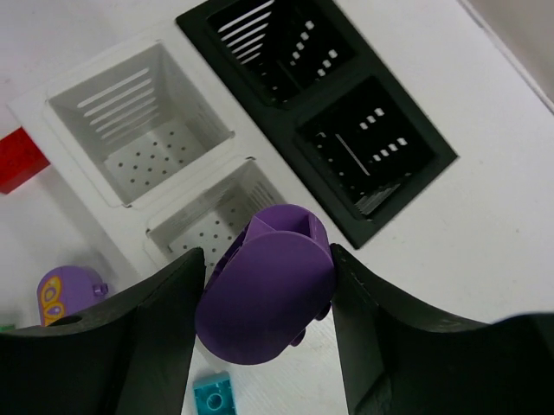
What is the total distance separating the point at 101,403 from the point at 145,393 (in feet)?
0.056

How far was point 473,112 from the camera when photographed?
42.4cm

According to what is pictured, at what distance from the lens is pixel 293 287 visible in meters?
0.119

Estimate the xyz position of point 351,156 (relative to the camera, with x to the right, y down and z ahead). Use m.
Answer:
(0.069, -0.052, 0.327)

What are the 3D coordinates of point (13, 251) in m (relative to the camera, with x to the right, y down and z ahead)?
(-0.222, 0.035, 0.283)

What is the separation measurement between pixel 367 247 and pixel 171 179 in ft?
0.755

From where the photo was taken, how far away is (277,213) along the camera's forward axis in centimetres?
14.0

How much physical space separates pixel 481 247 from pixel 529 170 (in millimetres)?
131

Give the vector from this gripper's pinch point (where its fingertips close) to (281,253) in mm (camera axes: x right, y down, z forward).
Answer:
(6, -5, -35)

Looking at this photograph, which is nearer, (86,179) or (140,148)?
(86,179)

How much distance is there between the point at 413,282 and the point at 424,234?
0.054m

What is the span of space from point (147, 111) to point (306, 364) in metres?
0.264

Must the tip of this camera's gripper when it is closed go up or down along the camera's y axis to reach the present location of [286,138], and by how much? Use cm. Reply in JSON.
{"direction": "up", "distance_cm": 6.4}

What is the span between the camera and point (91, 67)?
19.6 centimetres

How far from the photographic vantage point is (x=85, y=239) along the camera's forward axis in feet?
0.975

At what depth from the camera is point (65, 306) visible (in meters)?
0.257

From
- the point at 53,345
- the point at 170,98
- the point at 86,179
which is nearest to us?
the point at 53,345

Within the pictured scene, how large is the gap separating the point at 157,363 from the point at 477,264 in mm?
392

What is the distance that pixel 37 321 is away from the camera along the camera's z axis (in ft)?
0.912

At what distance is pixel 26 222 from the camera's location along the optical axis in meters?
0.289

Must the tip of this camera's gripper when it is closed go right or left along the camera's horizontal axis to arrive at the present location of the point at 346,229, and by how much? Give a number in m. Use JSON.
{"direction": "right", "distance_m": 0.048}

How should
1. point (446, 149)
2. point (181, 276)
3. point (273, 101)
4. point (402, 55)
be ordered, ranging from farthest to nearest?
point (402, 55)
point (446, 149)
point (273, 101)
point (181, 276)

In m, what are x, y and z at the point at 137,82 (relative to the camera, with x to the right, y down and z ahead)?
(-0.095, -0.086, 0.228)

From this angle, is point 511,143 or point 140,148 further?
point 511,143

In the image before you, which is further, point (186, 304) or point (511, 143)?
point (511, 143)

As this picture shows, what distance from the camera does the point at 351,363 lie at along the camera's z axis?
0.333 ft

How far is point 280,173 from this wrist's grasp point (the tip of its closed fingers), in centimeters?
7.5
